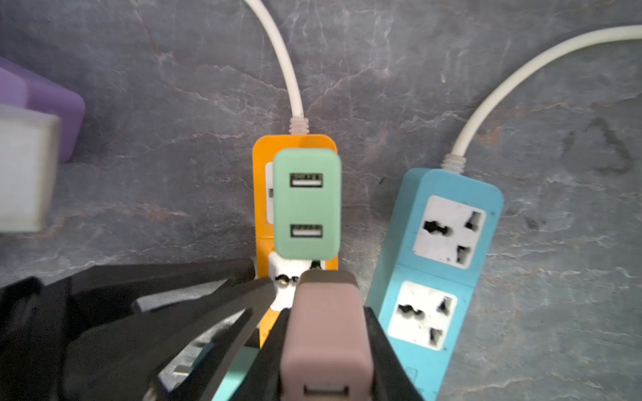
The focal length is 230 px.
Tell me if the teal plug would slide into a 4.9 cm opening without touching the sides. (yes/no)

Yes

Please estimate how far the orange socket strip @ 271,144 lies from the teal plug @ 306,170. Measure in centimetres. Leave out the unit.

5.4

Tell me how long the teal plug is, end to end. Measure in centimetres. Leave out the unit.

3.9

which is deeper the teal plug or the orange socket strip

orange socket strip

